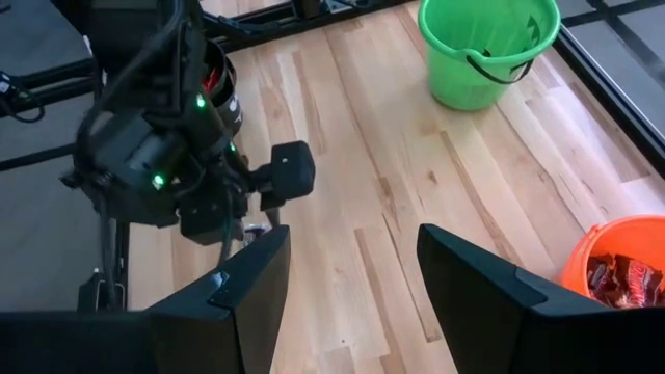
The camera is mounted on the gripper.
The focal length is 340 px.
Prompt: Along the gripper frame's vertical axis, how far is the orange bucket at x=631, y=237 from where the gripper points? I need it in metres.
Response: 0.108 m down

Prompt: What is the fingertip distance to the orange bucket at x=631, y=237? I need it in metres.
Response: 0.361 m

